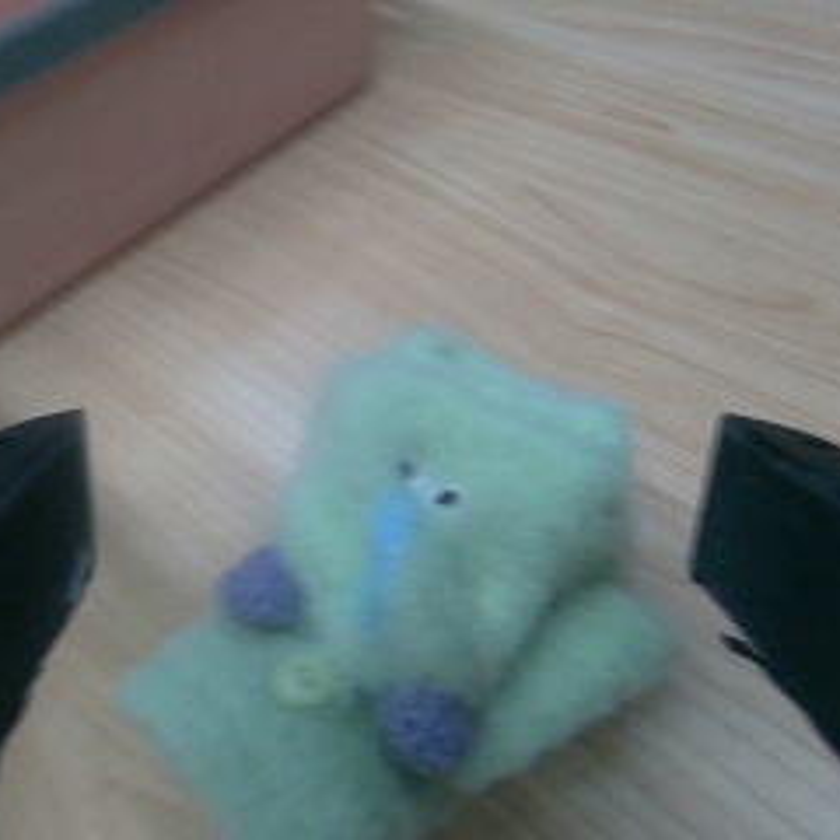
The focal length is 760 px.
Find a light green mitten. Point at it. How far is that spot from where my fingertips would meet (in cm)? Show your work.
Where the fingertips would meet: at (377, 463), depth ~ 11.2 cm
Light green mitten: at (428, 635), depth ~ 13.6 cm
Ahead = object depth - fingertip depth = 13.6 - 11.2 = 2.4 cm
Right of the fingertips ~ 1.1 cm
Down from the fingertips ~ 3.2 cm
Distance = sqrt(ahead**2 + right**2 + down**2) = sqrt(2.4**2 + 1.1**2 + 3.2**2) = 4.1 cm
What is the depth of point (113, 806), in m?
0.16
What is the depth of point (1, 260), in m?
0.24
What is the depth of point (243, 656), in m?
0.16
